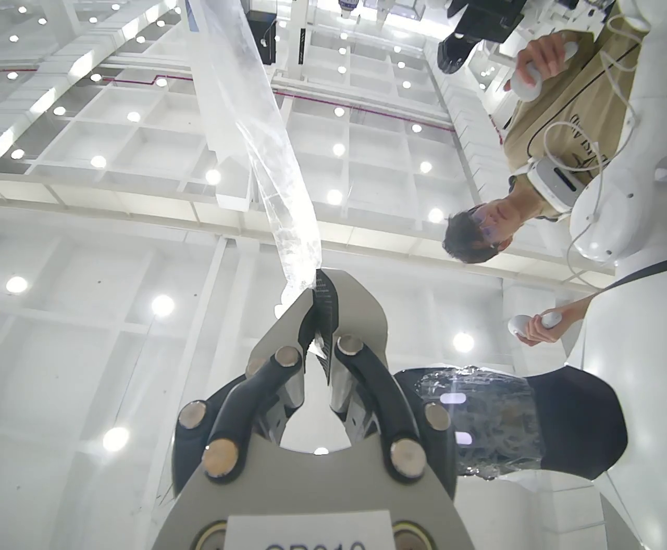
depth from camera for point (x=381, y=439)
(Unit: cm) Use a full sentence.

Along the camera's viewing axis, point (x=381, y=439) is 6.2 centimeters out.

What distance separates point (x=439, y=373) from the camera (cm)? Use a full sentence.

Point (x=439, y=373) has a depth from the camera of 39.5 centimeters.

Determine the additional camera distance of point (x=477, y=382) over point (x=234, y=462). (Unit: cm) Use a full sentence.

Subtracting the depth of point (x=234, y=462) from that of point (x=477, y=382) gives 29.7 centimeters.

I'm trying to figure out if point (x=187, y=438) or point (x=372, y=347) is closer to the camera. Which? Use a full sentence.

Of point (x=187, y=438) and point (x=372, y=347), the camera is closer to point (x=187, y=438).

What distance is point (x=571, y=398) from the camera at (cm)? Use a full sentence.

In camera coordinates, point (x=571, y=398) has a depth of 28.6 centimeters.

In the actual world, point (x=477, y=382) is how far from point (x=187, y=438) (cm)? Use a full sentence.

Measured point to point, point (x=477, y=382) and point (x=187, y=438) are 39.9 centimeters apart.

